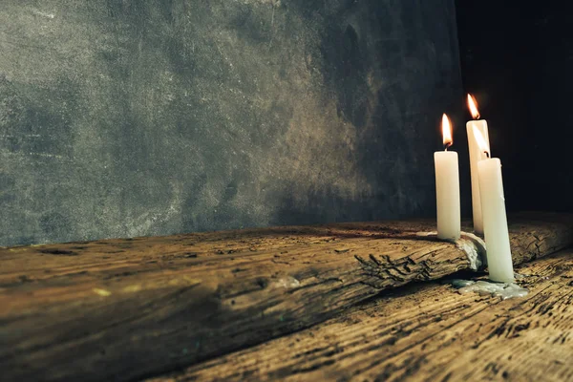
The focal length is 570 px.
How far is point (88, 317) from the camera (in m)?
0.32
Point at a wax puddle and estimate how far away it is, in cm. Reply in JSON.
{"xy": [490, 288], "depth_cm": 48.1}
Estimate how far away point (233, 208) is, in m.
0.70
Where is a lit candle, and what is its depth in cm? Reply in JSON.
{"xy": [494, 217], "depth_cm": 49.5}
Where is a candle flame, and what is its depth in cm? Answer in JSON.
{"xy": [447, 131], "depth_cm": 55.4}
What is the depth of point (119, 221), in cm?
61.0
